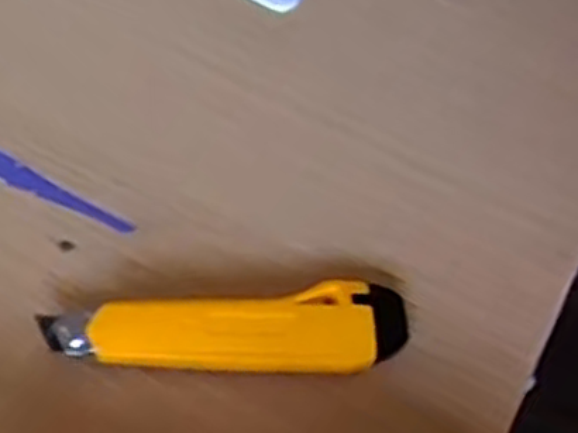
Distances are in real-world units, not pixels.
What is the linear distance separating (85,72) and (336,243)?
17.2cm

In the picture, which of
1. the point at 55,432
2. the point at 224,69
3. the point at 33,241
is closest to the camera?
the point at 55,432

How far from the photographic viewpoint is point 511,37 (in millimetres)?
535

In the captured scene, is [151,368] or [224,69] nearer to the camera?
[151,368]

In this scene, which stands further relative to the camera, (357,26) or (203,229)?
(357,26)

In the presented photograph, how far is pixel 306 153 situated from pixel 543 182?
4.71 inches

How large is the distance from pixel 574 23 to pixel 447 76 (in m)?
0.09

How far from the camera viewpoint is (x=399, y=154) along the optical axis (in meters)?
0.49

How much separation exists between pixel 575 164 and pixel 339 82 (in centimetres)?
13.0

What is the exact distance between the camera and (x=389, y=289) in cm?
43.4

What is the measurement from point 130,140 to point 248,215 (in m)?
0.08

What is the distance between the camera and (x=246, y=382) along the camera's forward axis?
41.2 centimetres

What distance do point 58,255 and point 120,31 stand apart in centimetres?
15.2

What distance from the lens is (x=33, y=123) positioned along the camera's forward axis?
0.48 metres

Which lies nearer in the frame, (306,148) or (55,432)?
(55,432)

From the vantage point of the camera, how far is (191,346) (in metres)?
0.41

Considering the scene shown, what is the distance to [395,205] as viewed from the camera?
472mm

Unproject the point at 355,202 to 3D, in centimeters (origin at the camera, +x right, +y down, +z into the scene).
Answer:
(3.3, -0.7, 47.2)

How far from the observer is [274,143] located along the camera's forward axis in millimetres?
492

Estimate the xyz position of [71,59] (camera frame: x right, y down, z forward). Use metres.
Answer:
(-0.122, -0.087, 0.515)

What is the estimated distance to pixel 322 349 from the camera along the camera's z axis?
0.42 meters

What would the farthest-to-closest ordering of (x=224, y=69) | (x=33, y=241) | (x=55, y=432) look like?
(x=224, y=69) > (x=33, y=241) > (x=55, y=432)

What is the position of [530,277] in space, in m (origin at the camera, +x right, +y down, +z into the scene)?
(0.113, 0.028, 0.452)
